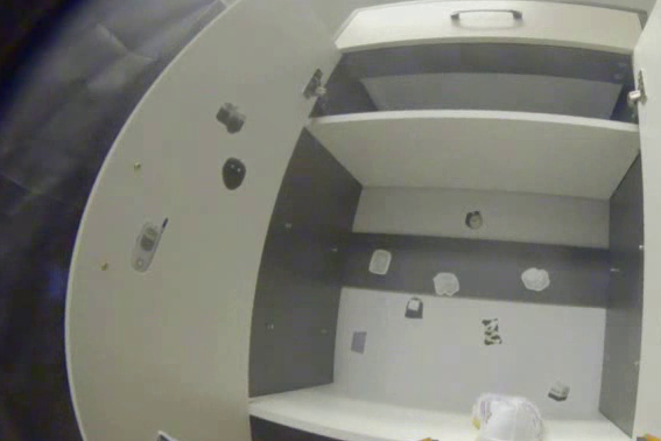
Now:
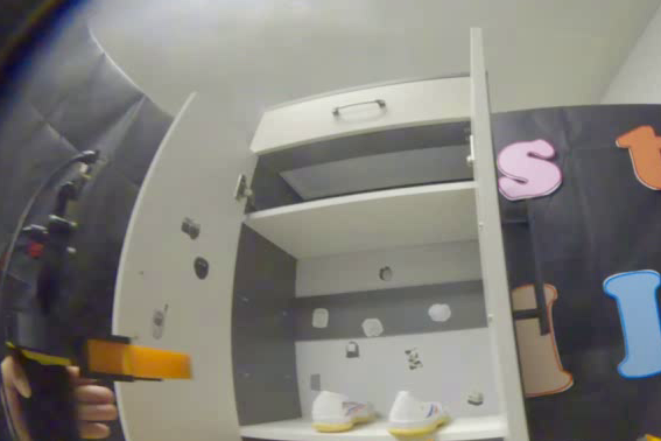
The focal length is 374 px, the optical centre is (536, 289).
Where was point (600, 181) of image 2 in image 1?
out of view
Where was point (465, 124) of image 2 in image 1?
[623, 57]
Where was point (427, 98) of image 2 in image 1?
[573, 20]
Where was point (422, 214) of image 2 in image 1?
[551, 152]
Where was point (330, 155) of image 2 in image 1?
[438, 64]
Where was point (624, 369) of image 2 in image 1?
out of view
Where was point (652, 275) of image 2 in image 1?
out of view
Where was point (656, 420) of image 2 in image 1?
out of view
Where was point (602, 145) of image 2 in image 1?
out of view
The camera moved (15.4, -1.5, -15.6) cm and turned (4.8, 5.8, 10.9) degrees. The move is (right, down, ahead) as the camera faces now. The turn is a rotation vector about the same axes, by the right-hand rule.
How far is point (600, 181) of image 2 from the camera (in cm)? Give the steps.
Same point in image 1: out of view, so can't triangulate
Depth by eye ≈ 106.1 cm
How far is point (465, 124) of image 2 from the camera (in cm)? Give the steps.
Same point in image 1: (623, 57)
Lens distortion: too large to triangulate
Depth by eye ≈ 67.3 cm
